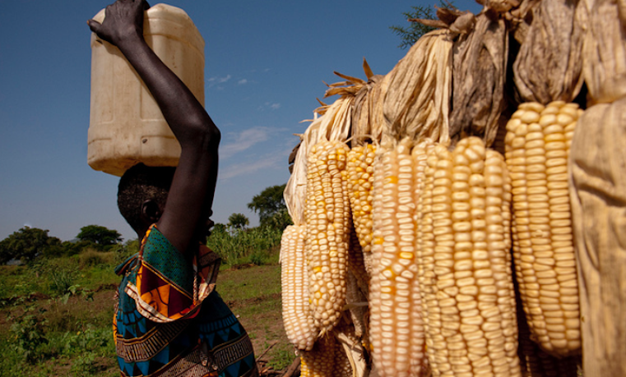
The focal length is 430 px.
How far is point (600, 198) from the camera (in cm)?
24.4
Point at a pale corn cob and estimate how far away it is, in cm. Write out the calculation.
Position in the image: (545, 222)
Opposite edges: (535, 103), (555, 355)
Apparent span = √((555 − 535)² + (355 − 103)²) = 253 px
Real span ≈ 16.4 cm
Distance from the camera = focal length × real span ÷ apparent span = 430 × 16.4 ÷ 253 = 27.9 cm
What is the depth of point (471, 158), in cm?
29.8
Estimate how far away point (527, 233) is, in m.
0.288
